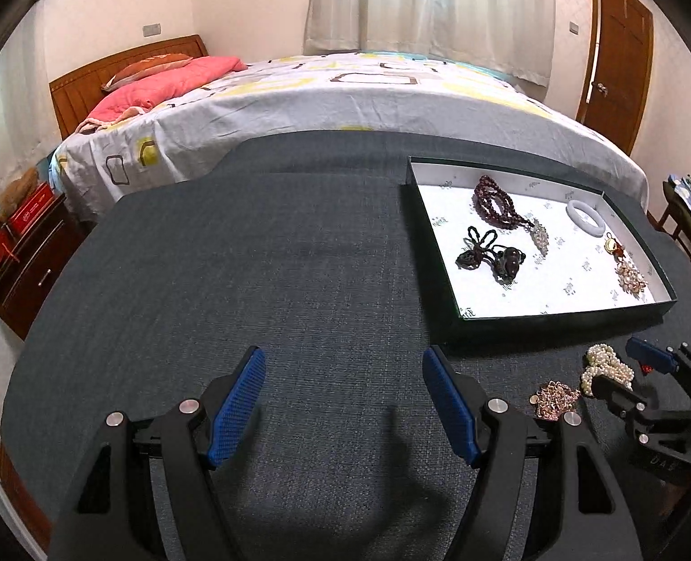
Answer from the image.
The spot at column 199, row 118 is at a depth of 499 millimetres.
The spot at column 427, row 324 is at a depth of 183 millimetres.
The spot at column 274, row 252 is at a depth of 232 millimetres.
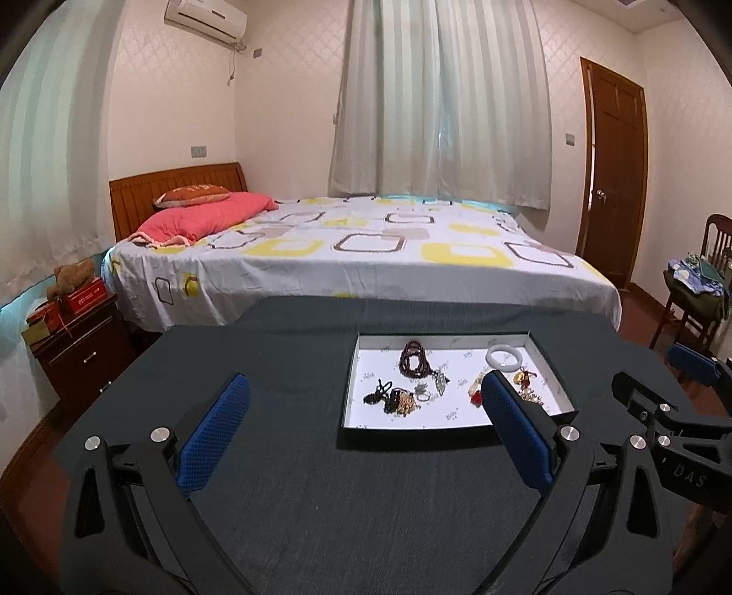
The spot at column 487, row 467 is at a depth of 272 millimetres.
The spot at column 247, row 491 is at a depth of 244 millimetres.
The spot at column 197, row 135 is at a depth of 1542 millimetres.
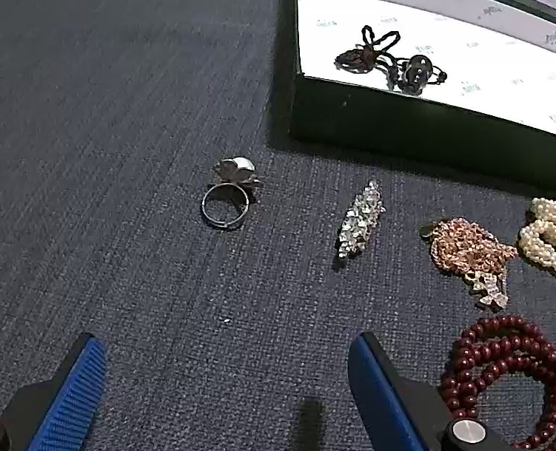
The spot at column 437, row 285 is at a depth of 174 millimetres.
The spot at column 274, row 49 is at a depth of 267 millimetres.
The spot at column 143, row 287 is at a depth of 155 millimetres.
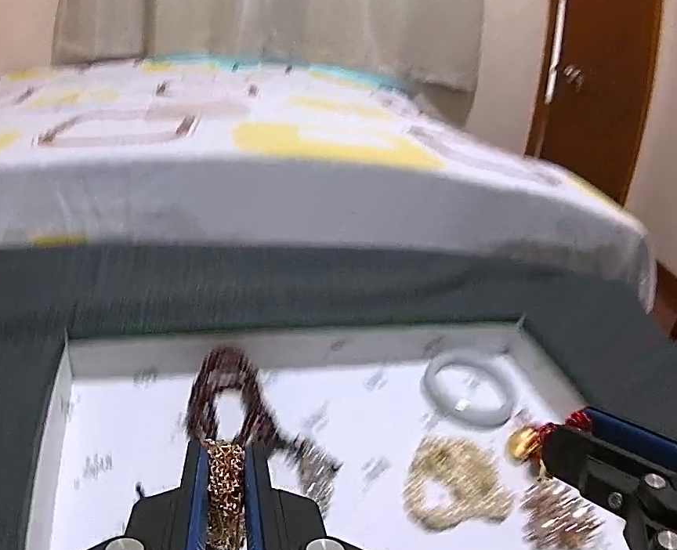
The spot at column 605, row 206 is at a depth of 664 millimetres.
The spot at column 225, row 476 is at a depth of 119 millimetres.
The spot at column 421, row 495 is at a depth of 237 millimetres.
